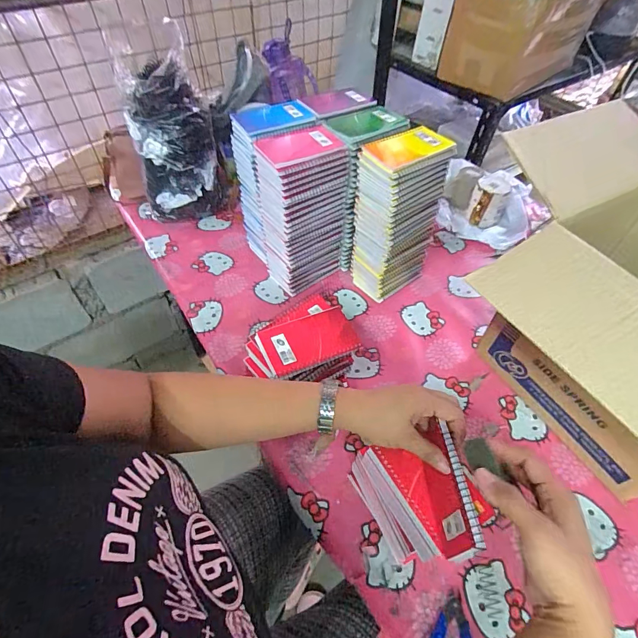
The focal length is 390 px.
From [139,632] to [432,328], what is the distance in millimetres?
648

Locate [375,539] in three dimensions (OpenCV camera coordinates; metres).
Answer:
(0.077, 0.298, 0.519)

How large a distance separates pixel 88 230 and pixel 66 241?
0.224ft

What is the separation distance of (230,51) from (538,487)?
115.1cm

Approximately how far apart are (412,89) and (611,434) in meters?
1.366

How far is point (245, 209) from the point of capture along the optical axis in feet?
2.664

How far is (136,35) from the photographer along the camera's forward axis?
0.874 metres

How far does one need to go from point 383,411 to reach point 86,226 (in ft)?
3.550

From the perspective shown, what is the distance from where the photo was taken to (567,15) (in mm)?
956

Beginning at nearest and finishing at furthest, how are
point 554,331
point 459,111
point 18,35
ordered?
point 554,331 → point 18,35 → point 459,111

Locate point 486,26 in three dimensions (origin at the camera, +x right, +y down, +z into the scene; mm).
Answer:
(414, -721, 978)

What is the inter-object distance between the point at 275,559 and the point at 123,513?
371mm

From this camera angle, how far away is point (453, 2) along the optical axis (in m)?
1.024

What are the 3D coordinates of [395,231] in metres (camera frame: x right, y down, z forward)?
(0.134, -0.152, 0.681)

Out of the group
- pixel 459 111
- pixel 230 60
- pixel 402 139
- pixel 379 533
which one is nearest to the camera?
pixel 379 533

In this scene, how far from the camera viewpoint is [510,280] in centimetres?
46.6

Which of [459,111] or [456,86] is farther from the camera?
[459,111]

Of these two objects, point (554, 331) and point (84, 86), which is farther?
point (84, 86)

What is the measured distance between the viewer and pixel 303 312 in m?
0.580

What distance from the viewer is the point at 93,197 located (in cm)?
106.2

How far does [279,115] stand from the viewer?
0.702 metres

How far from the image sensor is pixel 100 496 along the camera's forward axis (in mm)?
259

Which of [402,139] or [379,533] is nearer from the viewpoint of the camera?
[379,533]
